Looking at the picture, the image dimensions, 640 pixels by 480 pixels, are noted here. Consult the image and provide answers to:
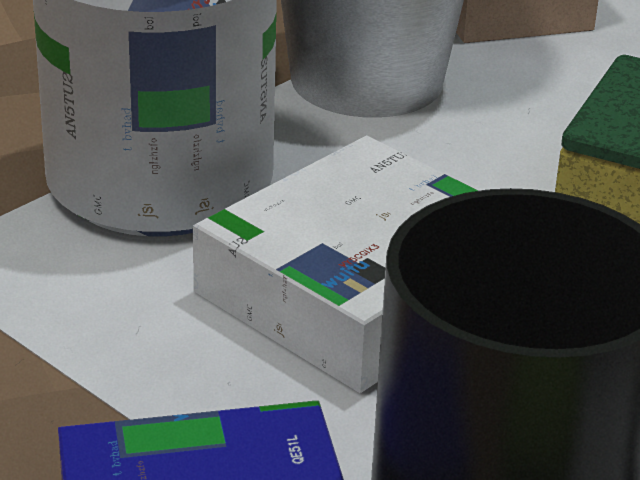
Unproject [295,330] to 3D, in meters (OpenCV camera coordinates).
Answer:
(-0.008, 0.029, 0.514)

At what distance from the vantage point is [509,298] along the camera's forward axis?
45.0cm

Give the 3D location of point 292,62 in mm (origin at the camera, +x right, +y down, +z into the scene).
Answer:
(-11, -71, 657)

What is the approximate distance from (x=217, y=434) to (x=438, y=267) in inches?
2.96

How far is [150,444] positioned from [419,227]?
0.307ft

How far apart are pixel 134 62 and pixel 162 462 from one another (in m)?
0.15

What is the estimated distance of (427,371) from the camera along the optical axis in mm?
390

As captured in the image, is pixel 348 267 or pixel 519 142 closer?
pixel 348 267

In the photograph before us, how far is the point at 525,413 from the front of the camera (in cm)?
38.3

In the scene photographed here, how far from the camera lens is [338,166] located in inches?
22.17

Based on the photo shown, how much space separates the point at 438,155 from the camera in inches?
24.65

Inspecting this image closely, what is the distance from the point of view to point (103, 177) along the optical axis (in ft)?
1.82

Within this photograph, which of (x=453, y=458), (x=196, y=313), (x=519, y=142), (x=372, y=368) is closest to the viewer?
(x=453, y=458)

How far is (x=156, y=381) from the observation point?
50.7 centimetres

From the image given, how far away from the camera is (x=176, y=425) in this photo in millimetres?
445

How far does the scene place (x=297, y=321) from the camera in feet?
1.68

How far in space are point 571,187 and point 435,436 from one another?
19.8 cm

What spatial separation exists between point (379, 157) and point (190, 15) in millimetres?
89

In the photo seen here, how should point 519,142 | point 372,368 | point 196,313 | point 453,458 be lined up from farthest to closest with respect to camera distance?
1. point 519,142
2. point 196,313
3. point 372,368
4. point 453,458

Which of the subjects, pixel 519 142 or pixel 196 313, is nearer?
pixel 196 313

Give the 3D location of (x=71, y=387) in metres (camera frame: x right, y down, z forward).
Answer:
(-0.077, 0.046, 0.504)

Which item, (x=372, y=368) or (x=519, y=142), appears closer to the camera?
(x=372, y=368)

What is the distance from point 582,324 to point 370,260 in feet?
0.30
